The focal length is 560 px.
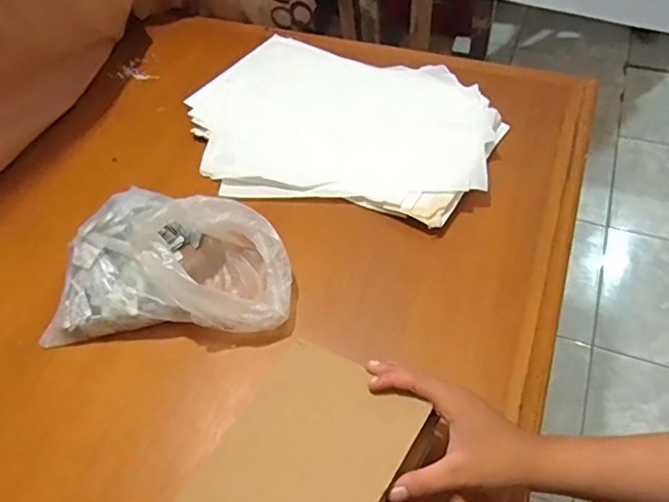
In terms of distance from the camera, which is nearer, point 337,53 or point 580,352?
point 337,53

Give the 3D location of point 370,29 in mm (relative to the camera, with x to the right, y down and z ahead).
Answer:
(115, -710, 1792)

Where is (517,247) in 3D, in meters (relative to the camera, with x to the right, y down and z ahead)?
(0.219, -0.005, 0.668)

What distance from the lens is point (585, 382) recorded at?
1.34 meters

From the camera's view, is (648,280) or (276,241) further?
(648,280)

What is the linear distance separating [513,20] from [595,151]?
65.6 cm

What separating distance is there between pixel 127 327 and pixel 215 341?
0.10m

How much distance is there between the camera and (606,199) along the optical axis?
1649 mm

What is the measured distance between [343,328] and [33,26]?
0.58 meters

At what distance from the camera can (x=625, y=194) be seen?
1671mm

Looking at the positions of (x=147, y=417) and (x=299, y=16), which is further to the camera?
(x=299, y=16)

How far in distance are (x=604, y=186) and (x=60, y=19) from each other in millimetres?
1497

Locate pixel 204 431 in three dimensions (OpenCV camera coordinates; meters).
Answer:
(-0.131, 0.182, 0.563)

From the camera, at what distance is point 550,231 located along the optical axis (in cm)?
67.0

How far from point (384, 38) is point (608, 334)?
111.3cm

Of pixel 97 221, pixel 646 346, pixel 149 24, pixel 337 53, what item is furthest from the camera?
pixel 646 346

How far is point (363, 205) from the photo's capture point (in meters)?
0.71

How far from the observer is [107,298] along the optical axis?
606mm

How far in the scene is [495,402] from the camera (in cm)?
55.4

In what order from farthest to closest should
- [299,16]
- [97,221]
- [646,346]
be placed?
[299,16] → [646,346] → [97,221]

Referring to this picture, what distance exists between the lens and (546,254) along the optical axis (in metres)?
0.66

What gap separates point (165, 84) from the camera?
3.003ft

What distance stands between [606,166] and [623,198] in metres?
0.14
